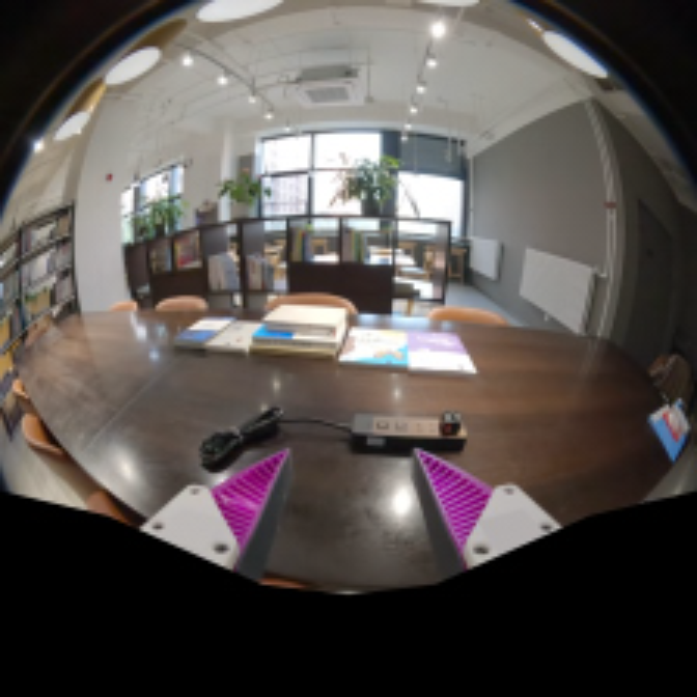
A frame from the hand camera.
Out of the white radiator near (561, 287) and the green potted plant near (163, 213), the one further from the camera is the white radiator.
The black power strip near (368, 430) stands 4.9 cm high.
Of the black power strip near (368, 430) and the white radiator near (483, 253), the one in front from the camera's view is the black power strip.
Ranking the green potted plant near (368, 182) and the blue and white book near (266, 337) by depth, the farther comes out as the green potted plant.
